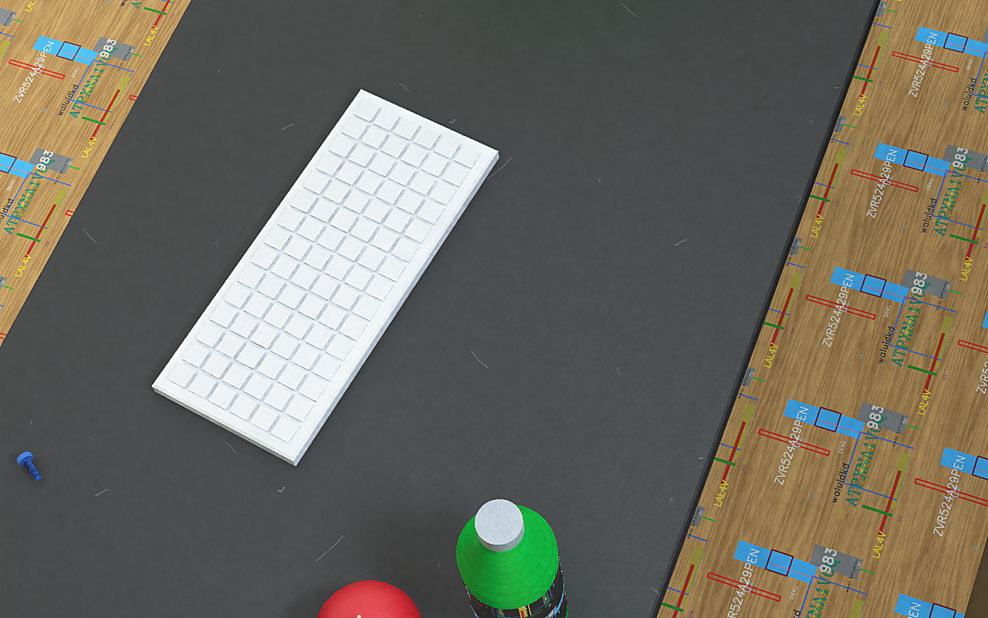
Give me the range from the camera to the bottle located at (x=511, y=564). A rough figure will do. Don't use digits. one hundred seventeen centimetres
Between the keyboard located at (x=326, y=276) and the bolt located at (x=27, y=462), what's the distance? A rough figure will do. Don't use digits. twenty-six centimetres
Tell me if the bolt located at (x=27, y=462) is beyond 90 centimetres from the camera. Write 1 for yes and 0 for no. 1
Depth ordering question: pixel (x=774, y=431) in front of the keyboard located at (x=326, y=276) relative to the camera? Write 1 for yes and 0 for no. 0
